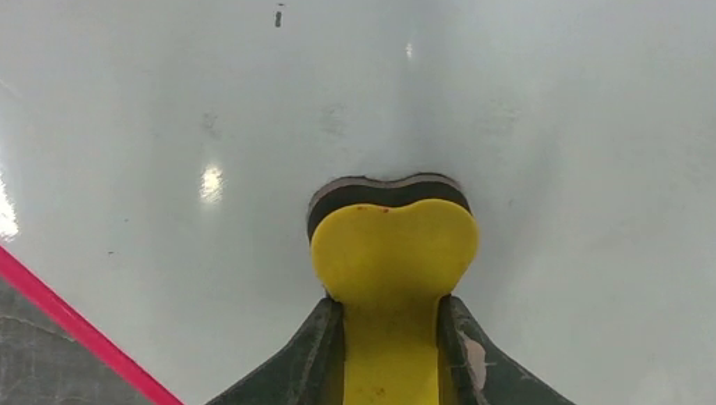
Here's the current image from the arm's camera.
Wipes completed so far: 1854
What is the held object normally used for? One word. Erasing
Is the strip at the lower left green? No, it's pink.
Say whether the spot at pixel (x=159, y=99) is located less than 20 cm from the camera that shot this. Yes.
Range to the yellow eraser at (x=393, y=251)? Around 13.6 cm.
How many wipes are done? 1854 wipes
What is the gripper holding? The gripper is holding a yellow eraser with a dark pad.
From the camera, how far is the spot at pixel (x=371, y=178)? Around 14.5 cm.
